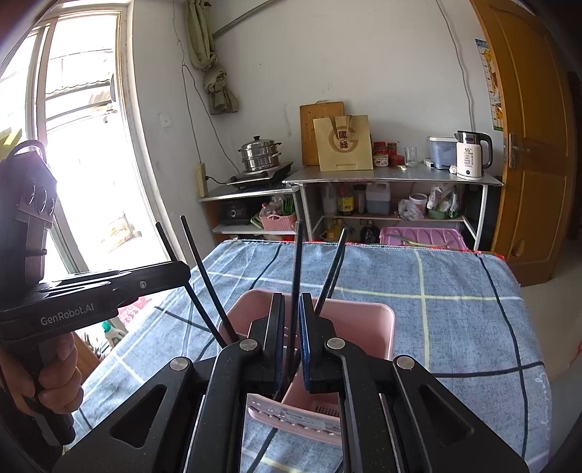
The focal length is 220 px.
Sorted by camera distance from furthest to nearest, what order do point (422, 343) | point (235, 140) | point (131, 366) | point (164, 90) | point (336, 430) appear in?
point (235, 140) > point (164, 90) > point (131, 366) > point (422, 343) > point (336, 430)

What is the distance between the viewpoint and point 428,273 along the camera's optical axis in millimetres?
372

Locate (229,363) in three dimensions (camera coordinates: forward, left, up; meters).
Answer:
(0.067, 0.020, -0.040)

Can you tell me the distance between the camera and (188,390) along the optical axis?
0.057 m

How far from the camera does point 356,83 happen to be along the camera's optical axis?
1118 mm

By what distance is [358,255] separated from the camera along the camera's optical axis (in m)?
0.459

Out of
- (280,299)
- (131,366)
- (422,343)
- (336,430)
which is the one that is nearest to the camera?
(280,299)

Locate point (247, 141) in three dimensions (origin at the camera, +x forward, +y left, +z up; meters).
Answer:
(1.613, 0.327, 0.807)

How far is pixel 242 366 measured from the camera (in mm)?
68

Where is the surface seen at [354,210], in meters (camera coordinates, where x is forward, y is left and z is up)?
(1.452, -0.436, 0.230)

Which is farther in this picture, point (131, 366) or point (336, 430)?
point (131, 366)

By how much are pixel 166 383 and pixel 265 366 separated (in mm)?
35

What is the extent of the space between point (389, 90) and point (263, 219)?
45.90 inches

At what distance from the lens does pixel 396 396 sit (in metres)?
0.053

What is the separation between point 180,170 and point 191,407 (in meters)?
1.470

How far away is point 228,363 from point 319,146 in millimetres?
1269

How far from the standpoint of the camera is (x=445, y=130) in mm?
1023

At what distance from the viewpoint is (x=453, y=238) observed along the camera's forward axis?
1059 mm

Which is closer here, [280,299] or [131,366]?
[280,299]

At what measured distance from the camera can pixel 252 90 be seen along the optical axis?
137.1 centimetres

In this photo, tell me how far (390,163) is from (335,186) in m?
0.382

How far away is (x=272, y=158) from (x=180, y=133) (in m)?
0.638

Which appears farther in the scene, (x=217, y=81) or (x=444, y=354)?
(x=217, y=81)
